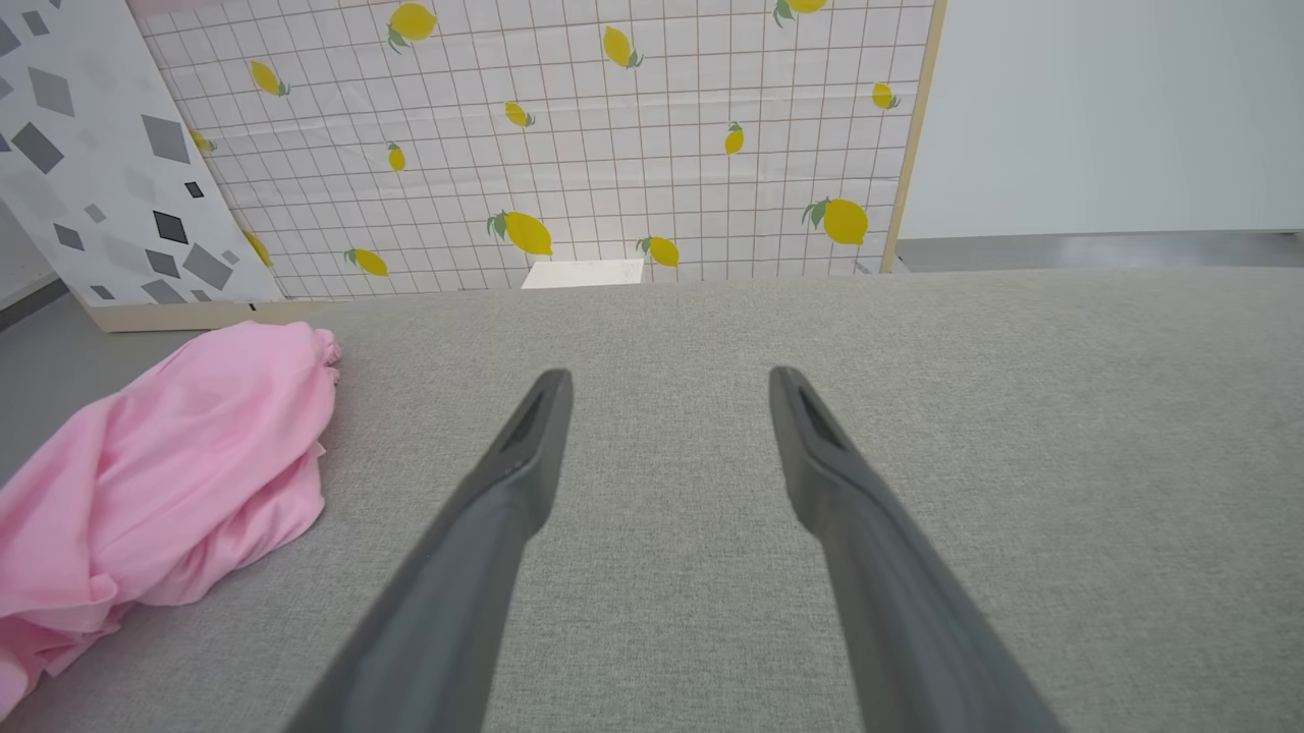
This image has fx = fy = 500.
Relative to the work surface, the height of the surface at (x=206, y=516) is 4.2 cm.
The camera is 21.9 cm above the work surface.
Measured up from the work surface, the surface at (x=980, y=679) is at 15.7 cm.
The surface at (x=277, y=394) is 5.3 cm above the work surface.
